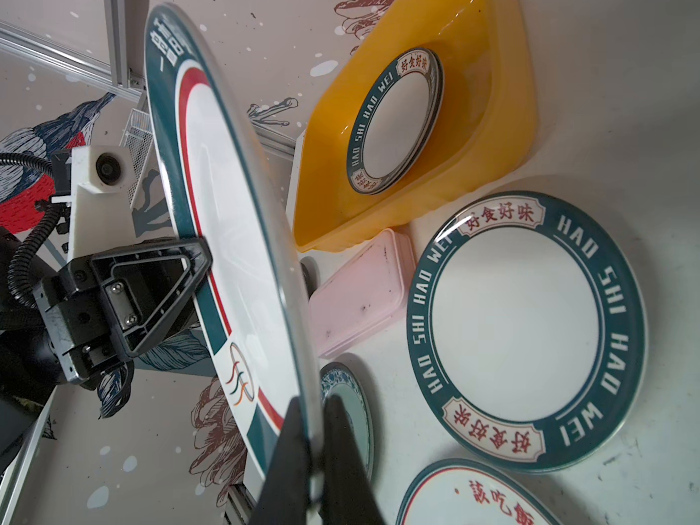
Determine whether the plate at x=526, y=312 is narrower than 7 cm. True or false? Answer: False
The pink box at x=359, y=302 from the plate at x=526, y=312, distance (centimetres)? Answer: ~17.9 cm
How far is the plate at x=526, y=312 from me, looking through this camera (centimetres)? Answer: ~24.3 cm
